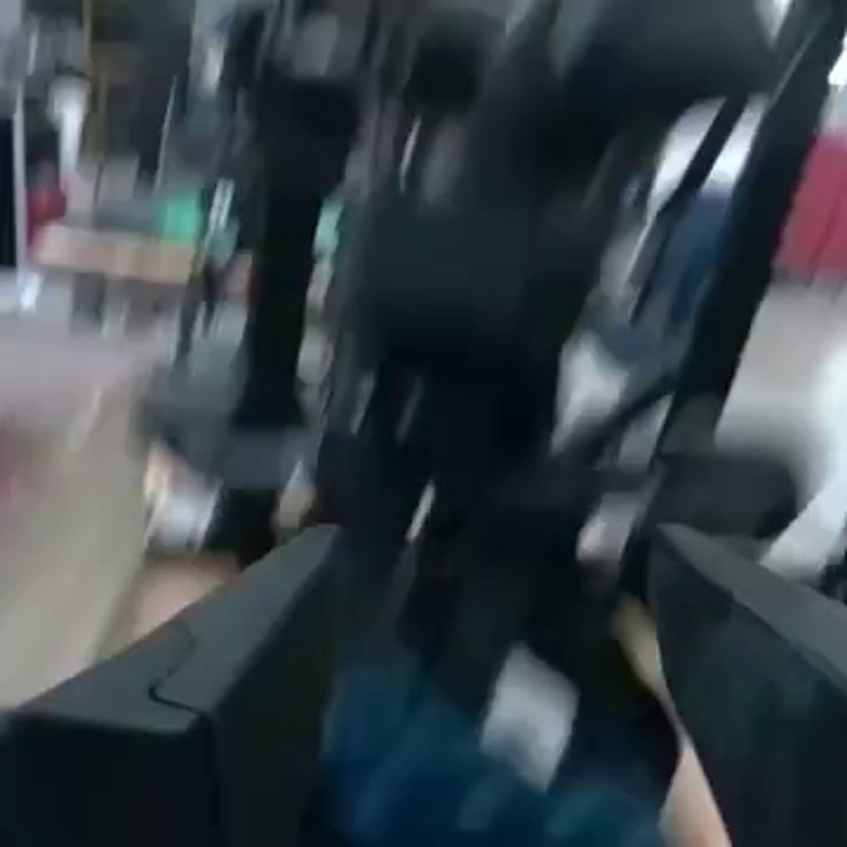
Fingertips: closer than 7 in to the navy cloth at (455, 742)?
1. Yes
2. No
1
